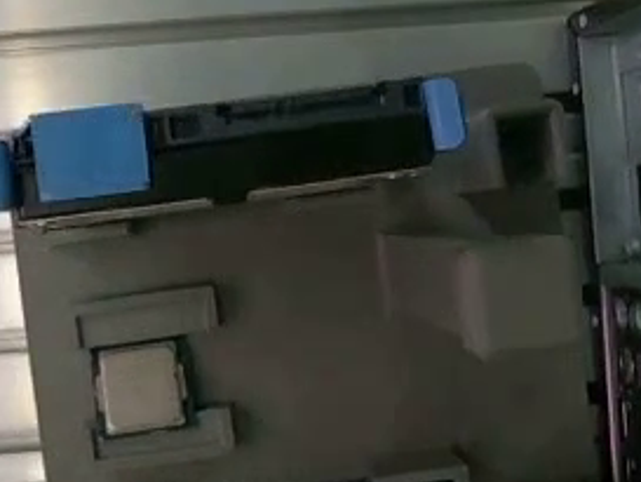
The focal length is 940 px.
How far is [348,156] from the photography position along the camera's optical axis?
22.5 centimetres

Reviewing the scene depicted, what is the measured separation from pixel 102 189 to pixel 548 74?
0.240 metres

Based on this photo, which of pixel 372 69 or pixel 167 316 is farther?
pixel 372 69

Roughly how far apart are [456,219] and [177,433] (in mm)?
139

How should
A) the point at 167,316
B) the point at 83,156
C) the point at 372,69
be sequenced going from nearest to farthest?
the point at 83,156 → the point at 167,316 → the point at 372,69

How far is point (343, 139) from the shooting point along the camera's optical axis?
22.5cm

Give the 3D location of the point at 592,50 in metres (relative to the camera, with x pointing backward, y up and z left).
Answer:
(-0.387, 0.077, -0.109)

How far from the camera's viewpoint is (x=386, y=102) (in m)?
0.226

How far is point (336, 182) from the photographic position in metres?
0.235

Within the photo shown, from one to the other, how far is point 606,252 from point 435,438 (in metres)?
0.101

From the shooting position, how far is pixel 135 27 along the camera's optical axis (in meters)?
0.370

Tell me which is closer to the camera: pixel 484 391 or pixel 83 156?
pixel 83 156

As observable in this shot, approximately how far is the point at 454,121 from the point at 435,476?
18.4 cm

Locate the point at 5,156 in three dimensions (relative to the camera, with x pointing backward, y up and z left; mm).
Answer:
(-205, 19, 71)

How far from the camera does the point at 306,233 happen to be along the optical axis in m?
0.373

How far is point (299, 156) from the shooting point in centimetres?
22.3

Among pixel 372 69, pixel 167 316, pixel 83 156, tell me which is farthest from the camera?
pixel 372 69

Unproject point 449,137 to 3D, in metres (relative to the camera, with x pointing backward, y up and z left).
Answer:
(-0.218, 0.024, -0.029)

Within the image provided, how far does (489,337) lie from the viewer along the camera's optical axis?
0.242 meters

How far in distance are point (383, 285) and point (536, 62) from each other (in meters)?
0.113

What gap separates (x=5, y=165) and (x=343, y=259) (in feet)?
0.626

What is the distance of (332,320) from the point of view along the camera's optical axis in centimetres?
37.6
